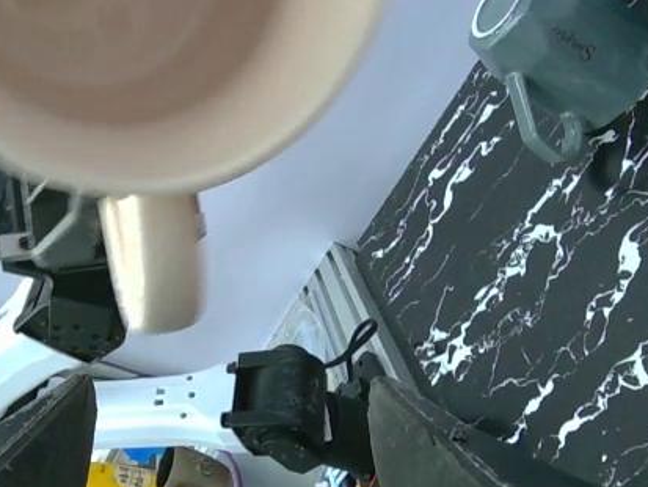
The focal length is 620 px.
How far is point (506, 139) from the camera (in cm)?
54.0
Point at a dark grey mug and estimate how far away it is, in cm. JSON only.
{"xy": [571, 54], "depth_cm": 40.0}
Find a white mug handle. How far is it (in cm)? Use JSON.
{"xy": [149, 231], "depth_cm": 11.6}
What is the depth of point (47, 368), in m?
0.444
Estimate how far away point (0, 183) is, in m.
0.299
